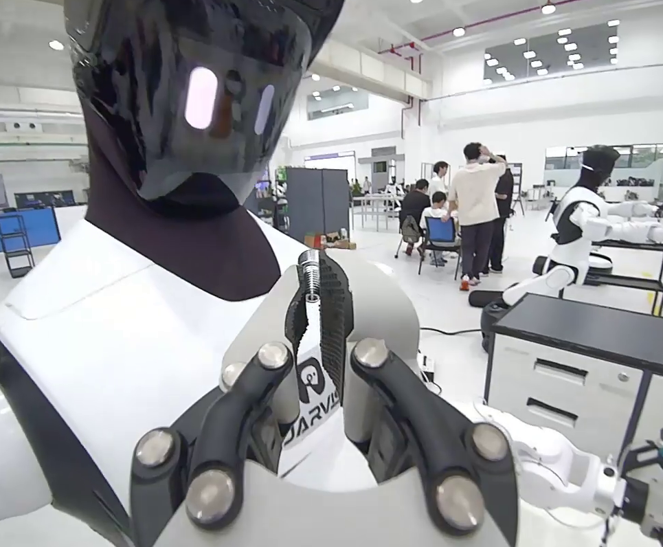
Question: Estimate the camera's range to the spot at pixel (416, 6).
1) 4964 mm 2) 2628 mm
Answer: 1

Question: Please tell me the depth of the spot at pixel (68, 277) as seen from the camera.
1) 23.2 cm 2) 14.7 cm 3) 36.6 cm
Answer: 1

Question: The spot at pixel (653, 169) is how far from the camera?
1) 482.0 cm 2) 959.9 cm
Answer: 1

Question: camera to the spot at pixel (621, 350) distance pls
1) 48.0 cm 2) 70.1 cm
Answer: 2

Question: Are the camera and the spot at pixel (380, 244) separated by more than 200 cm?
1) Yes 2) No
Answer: 1

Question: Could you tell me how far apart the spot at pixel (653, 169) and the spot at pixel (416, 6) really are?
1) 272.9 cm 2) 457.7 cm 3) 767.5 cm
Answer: 2

